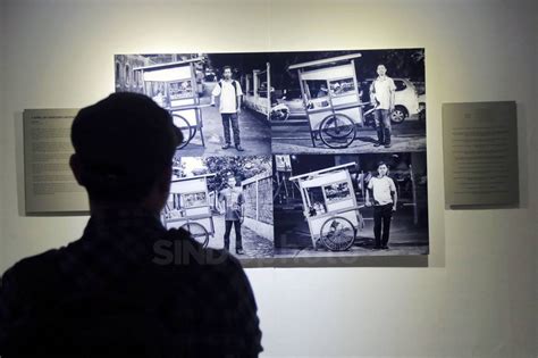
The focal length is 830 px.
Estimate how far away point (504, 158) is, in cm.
405.1
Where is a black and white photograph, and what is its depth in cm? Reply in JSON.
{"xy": [207, 98], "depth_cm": 395.8}
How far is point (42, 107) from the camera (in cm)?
393.4
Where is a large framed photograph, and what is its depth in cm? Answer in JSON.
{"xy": [294, 150], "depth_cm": 400.7}
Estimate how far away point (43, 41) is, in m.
3.946
